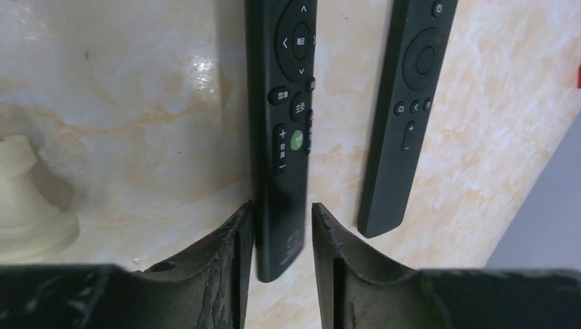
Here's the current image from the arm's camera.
If we only count the gripper's forward direction, how far is the remote control at pixel column 277, row 103 from the fingertips? 1.3 centimeters.
How much space is there between your fingertips and the cream peg at pixel column 27, row 199? 9.8 centimeters.
Find the left/right offset of the remote control at pixel column 277, row 103 relative to the tips of the gripper. 0.1 centimeters to the left.
